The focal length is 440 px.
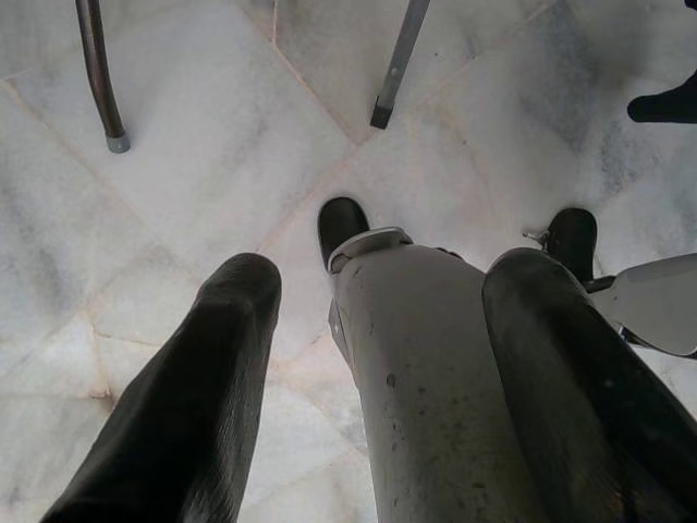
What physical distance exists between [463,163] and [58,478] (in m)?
0.727

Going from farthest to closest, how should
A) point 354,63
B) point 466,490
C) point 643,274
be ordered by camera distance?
point 354,63, point 643,274, point 466,490

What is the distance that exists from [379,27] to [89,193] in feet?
1.415

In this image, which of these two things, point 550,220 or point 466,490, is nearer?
point 466,490

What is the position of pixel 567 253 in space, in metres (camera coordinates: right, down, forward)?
(0.295, -0.013, 0.584)

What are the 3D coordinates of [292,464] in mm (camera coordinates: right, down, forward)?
(-83, 294, 632)

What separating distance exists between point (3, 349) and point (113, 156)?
30.9cm

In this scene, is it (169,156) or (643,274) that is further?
(169,156)

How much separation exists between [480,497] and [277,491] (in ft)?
2.120

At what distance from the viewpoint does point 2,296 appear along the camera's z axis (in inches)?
22.81

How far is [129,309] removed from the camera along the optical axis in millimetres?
590

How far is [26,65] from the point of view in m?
0.533

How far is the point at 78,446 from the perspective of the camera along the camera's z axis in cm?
61.6

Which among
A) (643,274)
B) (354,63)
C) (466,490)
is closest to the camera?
(466,490)

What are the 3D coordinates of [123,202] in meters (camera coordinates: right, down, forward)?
(-0.297, -0.080, 0.567)

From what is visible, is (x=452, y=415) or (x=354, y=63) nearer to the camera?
(x=452, y=415)

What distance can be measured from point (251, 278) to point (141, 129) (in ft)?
1.822

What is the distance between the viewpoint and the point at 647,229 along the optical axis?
0.610 m

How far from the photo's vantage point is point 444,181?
0.584 metres

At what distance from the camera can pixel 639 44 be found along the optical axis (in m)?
0.568

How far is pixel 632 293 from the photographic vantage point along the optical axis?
0.394 metres

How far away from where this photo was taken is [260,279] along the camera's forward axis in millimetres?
90

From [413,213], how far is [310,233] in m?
0.141
